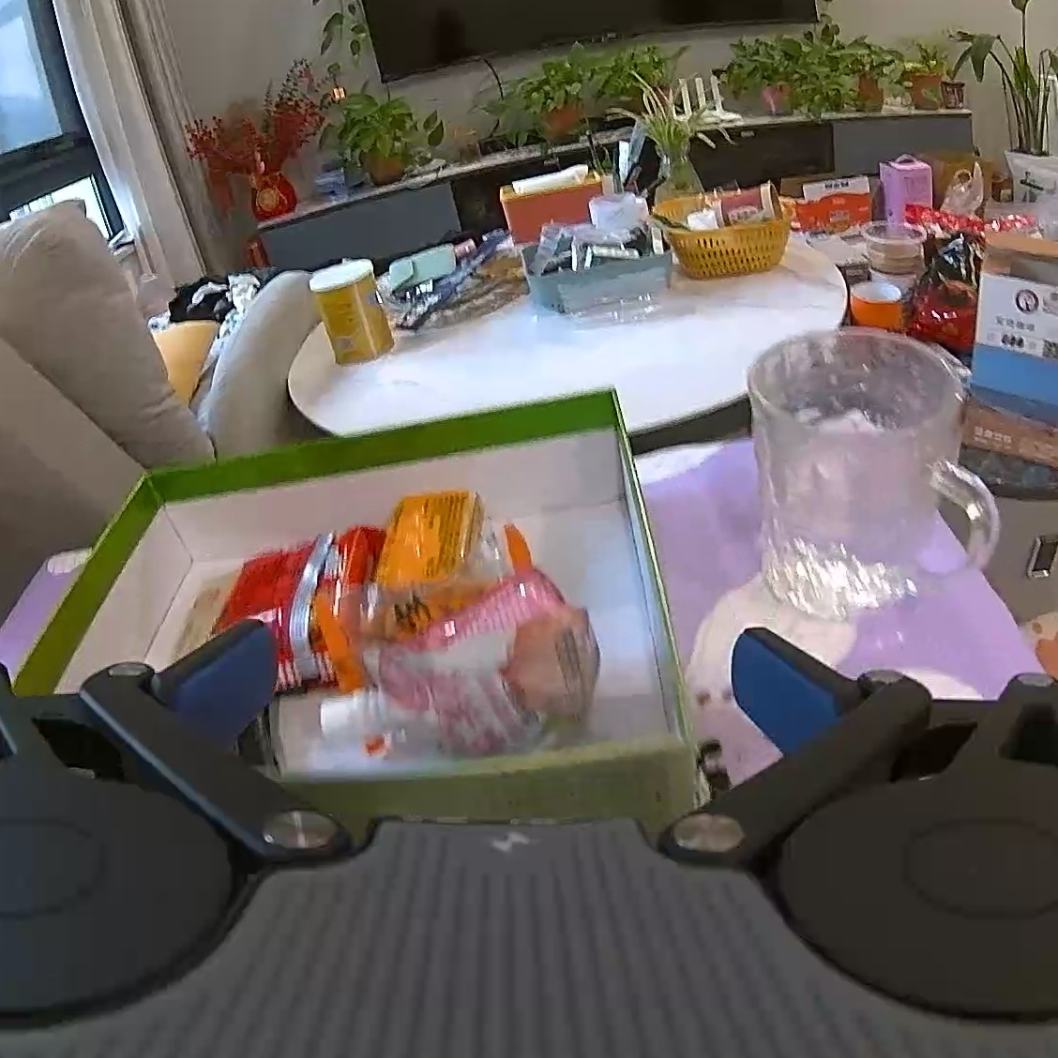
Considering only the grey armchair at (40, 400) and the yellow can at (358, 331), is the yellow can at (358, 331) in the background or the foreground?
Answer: the background
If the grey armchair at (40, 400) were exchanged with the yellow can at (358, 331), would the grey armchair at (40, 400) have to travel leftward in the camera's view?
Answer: no
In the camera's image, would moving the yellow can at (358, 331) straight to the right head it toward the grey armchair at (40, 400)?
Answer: no
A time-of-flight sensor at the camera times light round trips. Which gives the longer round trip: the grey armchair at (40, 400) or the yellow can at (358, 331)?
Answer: the yellow can
